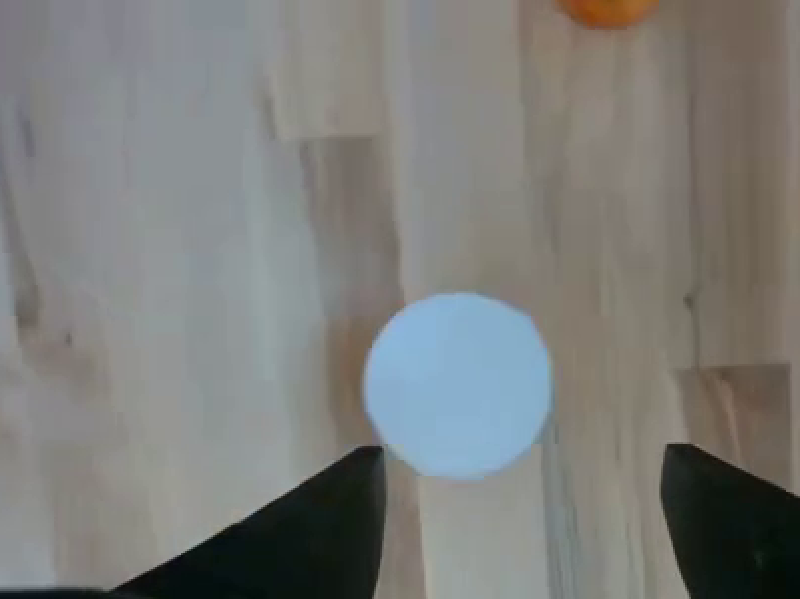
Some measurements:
The white cap at [456, 389] has a width of 1.7 inches.
The white cap at [456, 389] appears at a camera distance of 6.0 inches.
